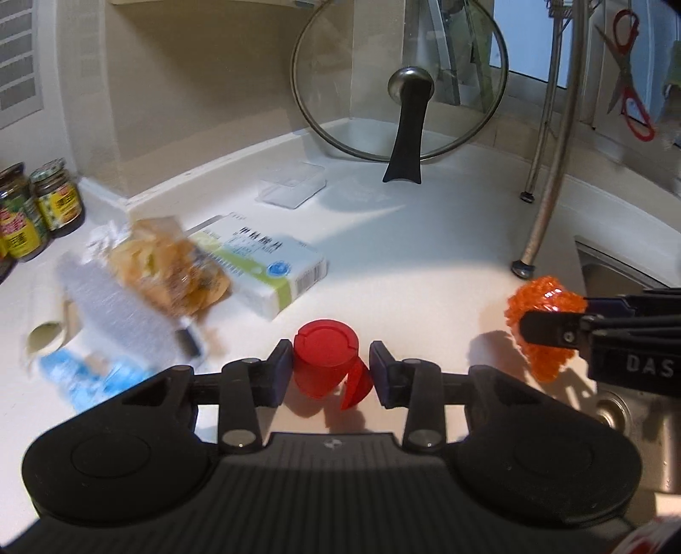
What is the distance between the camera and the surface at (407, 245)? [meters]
The depth is 0.319m.
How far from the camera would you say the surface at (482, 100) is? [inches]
It's roughly 18.4in from the lens.
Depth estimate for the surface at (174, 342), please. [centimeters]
Close to 18.0cm.
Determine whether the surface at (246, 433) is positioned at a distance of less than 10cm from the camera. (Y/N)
Y.
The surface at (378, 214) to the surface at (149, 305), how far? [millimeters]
Looks like 273mm.
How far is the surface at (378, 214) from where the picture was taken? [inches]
That's 14.5in.
